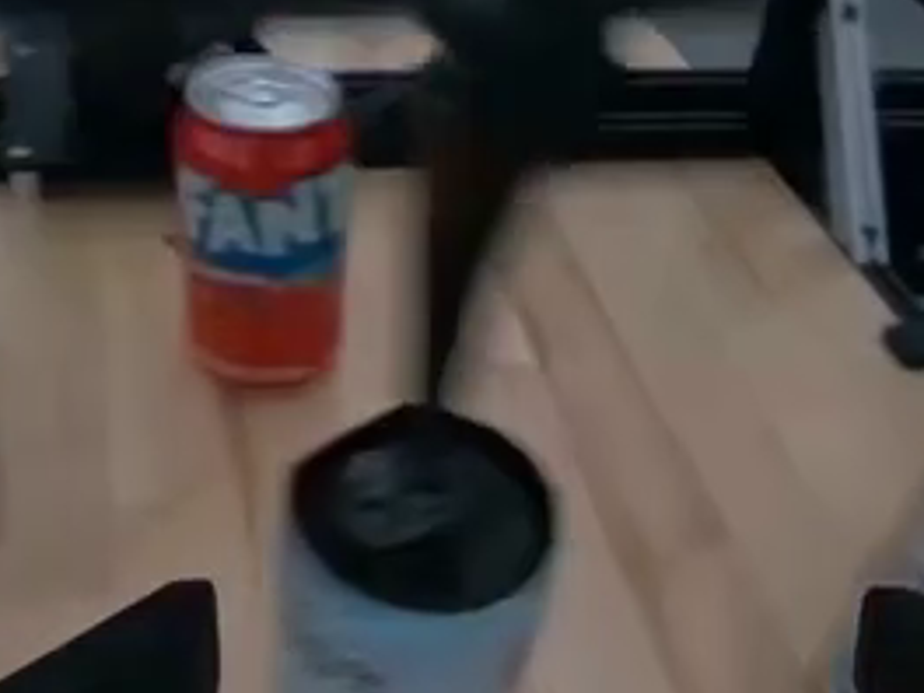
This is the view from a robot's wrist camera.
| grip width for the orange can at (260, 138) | 6 centimetres |
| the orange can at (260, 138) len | 12 centimetres |
